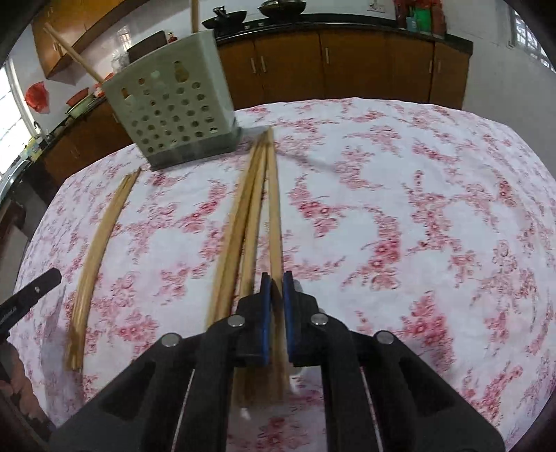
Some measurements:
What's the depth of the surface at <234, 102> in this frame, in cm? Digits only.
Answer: 117.8
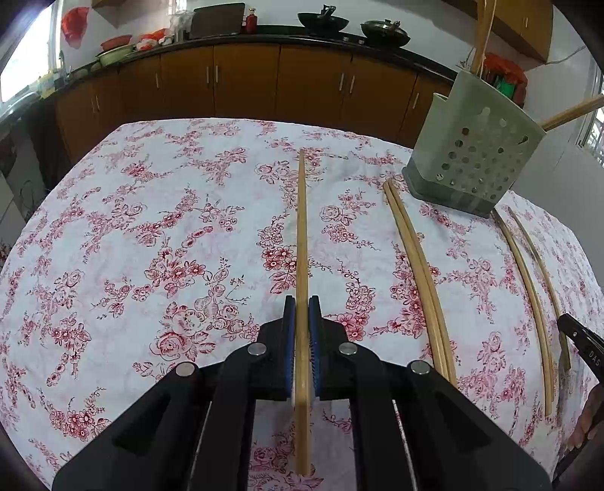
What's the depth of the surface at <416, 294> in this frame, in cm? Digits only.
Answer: 14.4
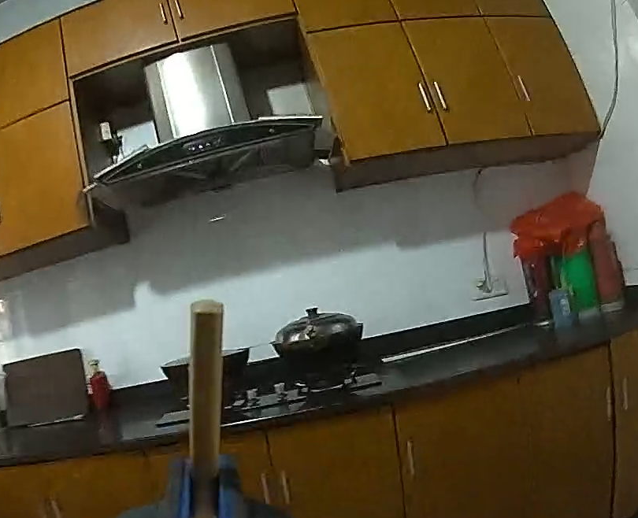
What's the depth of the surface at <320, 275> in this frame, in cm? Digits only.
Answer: 192.1
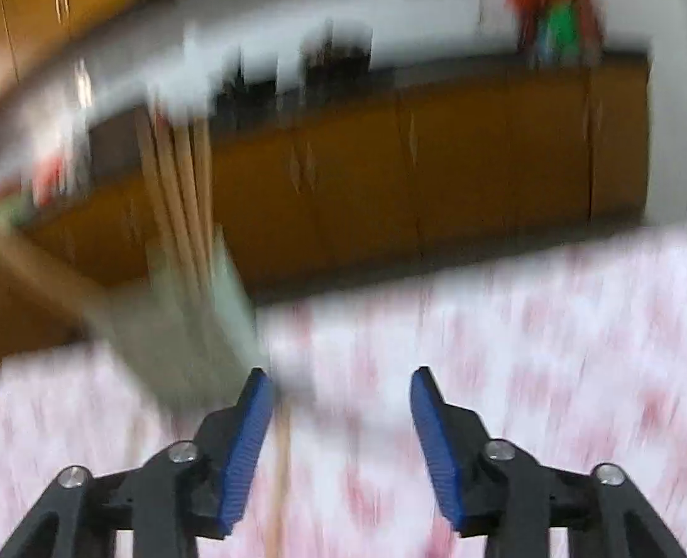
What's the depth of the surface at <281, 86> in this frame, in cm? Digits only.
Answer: 159.2
